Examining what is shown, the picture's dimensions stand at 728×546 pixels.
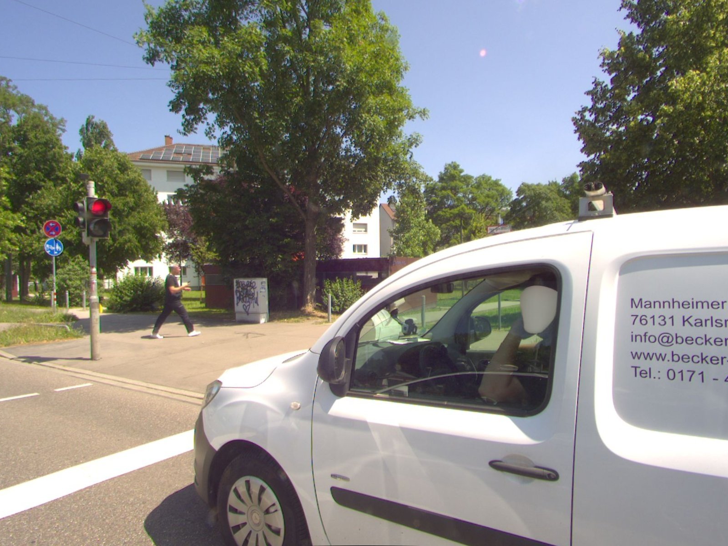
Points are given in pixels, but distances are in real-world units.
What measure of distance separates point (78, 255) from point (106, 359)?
22.6m

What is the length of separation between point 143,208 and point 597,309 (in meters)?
33.1

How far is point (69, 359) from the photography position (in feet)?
28.5

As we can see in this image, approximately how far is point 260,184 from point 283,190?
0.82m

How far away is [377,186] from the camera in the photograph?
16.1 meters

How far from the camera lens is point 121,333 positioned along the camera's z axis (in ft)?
38.9

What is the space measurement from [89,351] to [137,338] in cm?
153

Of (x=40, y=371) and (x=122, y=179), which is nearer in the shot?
(x=40, y=371)

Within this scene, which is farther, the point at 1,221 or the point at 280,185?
the point at 1,221

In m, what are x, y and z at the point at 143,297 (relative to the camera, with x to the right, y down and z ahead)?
(-9.69, 1.03, 19.54)

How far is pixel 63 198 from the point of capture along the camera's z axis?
31.7 m

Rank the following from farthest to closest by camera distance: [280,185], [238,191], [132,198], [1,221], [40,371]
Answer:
1. [132,198]
2. [1,221]
3. [238,191]
4. [280,185]
5. [40,371]

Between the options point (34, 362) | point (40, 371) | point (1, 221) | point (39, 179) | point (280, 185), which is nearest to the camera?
point (40, 371)

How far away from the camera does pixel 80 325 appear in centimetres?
1417

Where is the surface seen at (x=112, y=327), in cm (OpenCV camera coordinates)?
(-754, 157, 1331)

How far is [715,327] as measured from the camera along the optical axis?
1.36 m

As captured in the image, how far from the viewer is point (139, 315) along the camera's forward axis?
57.0 ft

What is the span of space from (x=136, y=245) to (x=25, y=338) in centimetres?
1976

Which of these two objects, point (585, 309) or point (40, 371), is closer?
point (585, 309)

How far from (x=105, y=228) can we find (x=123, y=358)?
2.44m

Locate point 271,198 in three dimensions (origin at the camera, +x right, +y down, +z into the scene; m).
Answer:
(-3.20, -2.51, 15.56)

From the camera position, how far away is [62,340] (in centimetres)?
1092

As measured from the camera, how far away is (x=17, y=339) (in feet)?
33.9
